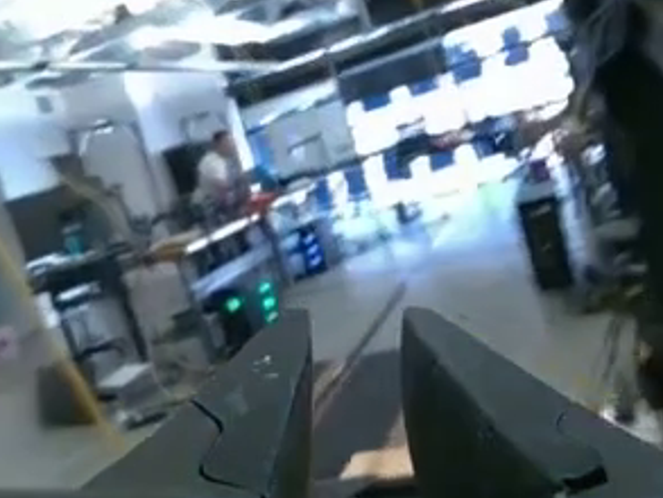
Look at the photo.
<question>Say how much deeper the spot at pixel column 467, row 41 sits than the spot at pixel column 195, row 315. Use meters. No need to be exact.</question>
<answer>around 0.7m</answer>
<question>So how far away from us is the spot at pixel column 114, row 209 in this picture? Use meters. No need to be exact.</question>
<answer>around 4.2m</answer>
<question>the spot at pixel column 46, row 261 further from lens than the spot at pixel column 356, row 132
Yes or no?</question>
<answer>no</answer>
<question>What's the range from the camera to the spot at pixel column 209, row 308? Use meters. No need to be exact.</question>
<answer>around 4.5m</answer>
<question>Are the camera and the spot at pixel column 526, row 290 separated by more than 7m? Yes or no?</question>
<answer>no</answer>
